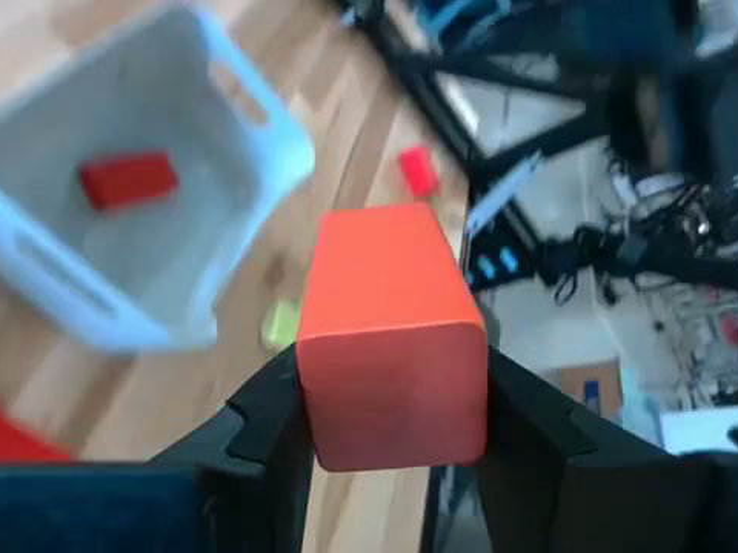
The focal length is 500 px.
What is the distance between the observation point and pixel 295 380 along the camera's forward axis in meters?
0.08

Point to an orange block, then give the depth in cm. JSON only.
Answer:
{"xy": [389, 334], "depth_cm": 8.1}

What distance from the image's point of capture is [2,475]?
3.3cm

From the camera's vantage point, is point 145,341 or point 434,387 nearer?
point 434,387

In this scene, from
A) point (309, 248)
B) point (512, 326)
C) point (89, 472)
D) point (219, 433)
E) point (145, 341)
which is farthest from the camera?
point (512, 326)

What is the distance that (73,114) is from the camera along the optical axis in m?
0.31

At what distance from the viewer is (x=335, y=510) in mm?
396

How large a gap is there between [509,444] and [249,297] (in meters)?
0.33

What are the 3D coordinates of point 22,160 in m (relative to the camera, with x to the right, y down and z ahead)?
(-0.204, -0.068, 0.281)

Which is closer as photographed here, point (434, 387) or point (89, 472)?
point (89, 472)

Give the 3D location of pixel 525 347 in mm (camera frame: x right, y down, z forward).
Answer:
(914, 421, 2971)

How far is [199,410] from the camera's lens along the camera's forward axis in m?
0.33

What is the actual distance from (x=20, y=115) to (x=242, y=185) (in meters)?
0.18

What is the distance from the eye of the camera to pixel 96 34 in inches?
13.50

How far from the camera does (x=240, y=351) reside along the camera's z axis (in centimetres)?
36.6

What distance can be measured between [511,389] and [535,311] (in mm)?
3346

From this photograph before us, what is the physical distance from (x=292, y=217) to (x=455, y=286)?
14.58 inches

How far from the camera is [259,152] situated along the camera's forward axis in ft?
1.25
